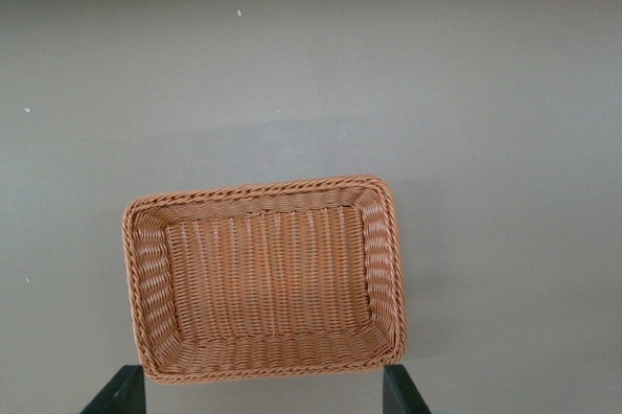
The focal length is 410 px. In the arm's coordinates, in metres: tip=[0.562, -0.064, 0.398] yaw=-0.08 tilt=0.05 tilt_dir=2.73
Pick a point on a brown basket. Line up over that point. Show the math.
Brown basket: pixel (272, 279)
Where the gripper would land: (298, 247)
Offset right in the picture ≈ -0.036 m
Offset up in the picture ≈ -0.044 m
Picture right, in the arm's axes = (cos(yaw), sin(yaw)) = (cos(-0.08), sin(-0.08)) = (0.997, -0.080)
Picture up, in the arm's axes = (-sin(yaw), cos(yaw)) = (0.080, 0.997)
Move = offset right × picture right + offset up × picture up = -0.036 × (0.997, -0.080) + (-0.044) × (0.080, 0.997) = (-0.039, -0.041) m
Target = tip + move = (0.562, -0.064) + (-0.039, -0.041) = (0.523, -0.105) m
Length of the move = √((-0.039)² + (-0.041)²) = 0.057 m
Already lined up (within 0.02 m)? 0.057 ≥ 0.02, so no
